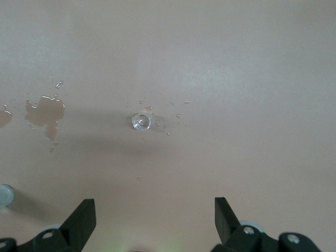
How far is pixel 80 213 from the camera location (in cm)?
13.0

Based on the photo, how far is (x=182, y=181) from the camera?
66.2 centimetres

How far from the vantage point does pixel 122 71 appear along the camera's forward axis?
604mm

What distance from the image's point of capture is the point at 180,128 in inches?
24.93

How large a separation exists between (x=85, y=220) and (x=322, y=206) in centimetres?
81.3

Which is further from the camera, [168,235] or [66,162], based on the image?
[168,235]

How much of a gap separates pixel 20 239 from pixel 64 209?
0.642 feet

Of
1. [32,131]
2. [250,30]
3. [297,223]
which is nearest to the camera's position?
[250,30]

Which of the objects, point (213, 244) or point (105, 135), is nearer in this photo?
point (105, 135)

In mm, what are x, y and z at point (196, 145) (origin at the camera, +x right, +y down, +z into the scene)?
(88, 60, 642)

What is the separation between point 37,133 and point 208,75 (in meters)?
0.561

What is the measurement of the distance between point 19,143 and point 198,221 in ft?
2.097

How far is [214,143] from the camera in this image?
642 mm

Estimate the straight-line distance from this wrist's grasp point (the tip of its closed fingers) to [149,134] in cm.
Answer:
47.6

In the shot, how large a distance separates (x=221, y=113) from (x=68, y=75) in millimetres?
479

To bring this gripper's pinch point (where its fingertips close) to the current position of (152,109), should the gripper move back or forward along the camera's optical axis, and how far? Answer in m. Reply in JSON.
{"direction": "forward", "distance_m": 0.459}

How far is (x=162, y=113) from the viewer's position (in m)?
0.625

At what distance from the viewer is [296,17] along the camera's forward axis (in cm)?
58.3

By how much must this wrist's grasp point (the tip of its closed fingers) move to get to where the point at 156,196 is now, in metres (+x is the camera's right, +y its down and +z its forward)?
(-0.032, 0.171, 0.507)

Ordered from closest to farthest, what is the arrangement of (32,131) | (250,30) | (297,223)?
(250,30), (32,131), (297,223)

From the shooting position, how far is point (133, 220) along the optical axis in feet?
2.249

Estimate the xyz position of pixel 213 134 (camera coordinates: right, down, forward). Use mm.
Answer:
(137, 23, 637)

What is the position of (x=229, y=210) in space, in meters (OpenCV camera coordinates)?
(0.039, 0.054, 0.132)

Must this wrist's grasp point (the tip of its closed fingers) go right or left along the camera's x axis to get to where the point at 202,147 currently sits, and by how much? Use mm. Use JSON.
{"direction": "right", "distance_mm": 116}

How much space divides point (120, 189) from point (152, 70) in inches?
15.51

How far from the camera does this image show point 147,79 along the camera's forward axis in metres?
0.608
